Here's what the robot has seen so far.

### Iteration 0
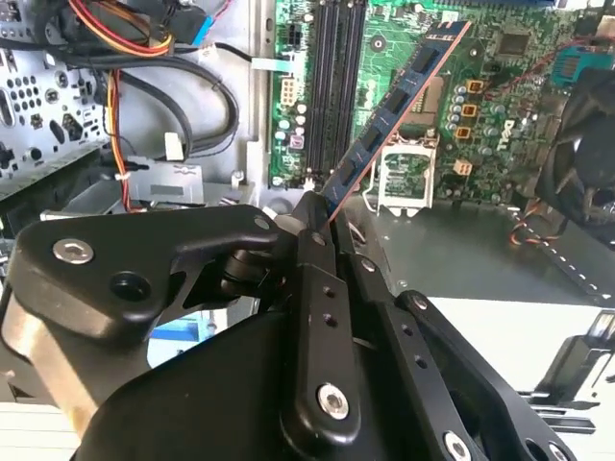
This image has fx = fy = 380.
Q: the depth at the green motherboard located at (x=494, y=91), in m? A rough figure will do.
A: Roughly 0.31 m
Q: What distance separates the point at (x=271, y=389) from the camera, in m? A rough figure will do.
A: Roughly 0.07 m
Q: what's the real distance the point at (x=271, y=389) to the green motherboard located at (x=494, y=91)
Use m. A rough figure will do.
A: Roughly 0.32 m
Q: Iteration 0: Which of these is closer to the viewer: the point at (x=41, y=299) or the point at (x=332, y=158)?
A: The point at (x=41, y=299)
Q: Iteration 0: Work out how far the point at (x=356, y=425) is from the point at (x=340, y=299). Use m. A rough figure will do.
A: Roughly 0.03 m

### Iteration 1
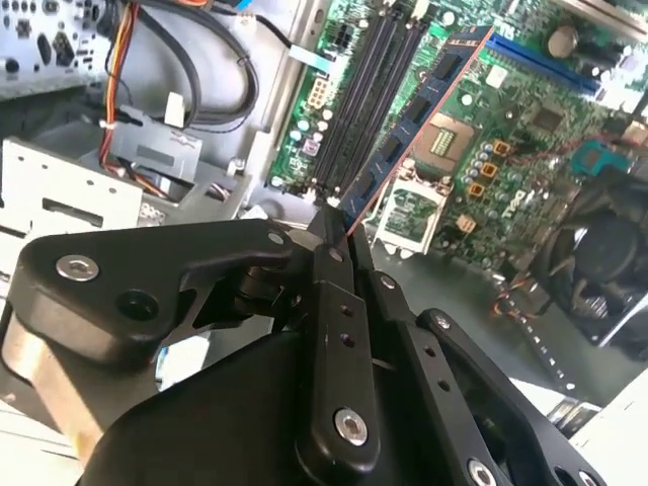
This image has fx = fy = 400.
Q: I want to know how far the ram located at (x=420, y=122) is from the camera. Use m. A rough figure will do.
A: Roughly 0.14 m
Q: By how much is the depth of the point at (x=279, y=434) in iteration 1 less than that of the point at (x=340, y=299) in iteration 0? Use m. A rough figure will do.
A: 0.03 m
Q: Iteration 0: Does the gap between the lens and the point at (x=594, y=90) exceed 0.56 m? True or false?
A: False
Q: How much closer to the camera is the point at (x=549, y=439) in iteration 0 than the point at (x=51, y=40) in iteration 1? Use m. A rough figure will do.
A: 0.17 m
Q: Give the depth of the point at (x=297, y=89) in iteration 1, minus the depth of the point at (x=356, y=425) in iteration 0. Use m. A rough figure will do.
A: 0.24 m
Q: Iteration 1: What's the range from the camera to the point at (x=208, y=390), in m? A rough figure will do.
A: Roughly 0.07 m
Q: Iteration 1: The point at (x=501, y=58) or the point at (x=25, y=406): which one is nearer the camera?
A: The point at (x=25, y=406)
